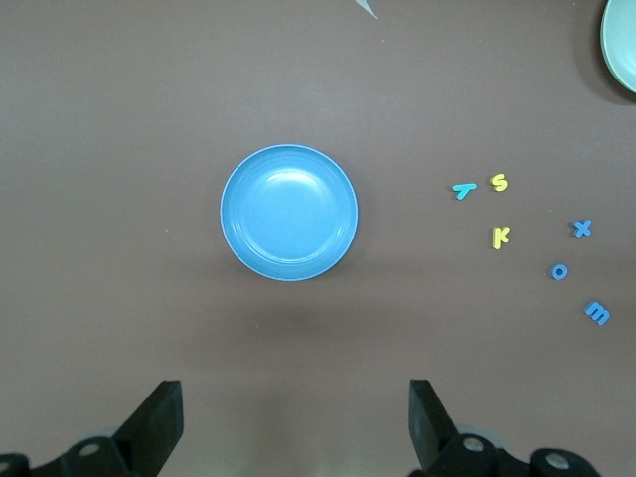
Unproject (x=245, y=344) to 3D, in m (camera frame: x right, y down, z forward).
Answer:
(-0.119, 0.161, 0.611)

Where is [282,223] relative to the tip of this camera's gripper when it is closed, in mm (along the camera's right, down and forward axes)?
(-46, -92, 407)

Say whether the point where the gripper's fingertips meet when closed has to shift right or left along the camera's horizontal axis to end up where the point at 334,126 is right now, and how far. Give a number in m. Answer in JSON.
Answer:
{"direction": "right", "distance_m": 0.030}

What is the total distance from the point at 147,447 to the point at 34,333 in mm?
631

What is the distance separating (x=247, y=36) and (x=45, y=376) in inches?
24.21

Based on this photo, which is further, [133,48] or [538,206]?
[538,206]

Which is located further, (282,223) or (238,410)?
(238,410)

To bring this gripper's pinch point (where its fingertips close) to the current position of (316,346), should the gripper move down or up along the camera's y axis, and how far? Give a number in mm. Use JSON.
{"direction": "down", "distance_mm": 102}

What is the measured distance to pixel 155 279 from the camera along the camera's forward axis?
1.941ft

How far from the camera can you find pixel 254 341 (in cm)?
61.1

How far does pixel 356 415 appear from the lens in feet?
2.082

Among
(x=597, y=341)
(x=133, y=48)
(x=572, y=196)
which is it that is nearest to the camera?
(x=133, y=48)

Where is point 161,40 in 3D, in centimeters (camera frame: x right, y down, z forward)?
(-22.3, -28.3, 53.2)

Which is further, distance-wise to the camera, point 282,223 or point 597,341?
point 597,341

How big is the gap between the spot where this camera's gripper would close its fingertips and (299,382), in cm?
48.8

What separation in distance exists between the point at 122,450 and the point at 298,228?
1.542 feet

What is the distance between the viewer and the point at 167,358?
24.16 inches

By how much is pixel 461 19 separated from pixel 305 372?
1.878 ft

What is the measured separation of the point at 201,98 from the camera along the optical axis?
0.547 meters

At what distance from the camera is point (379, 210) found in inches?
22.73

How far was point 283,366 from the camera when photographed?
61.8cm

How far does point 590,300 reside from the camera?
606 mm

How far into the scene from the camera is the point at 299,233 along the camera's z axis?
57.4 centimetres

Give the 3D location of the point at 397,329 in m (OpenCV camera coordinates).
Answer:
(0.122, 0.137, 0.610)

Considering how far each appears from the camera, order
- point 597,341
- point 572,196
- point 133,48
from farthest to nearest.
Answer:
point 597,341 → point 572,196 → point 133,48

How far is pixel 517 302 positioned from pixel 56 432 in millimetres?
781

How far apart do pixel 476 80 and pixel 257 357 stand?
530 mm
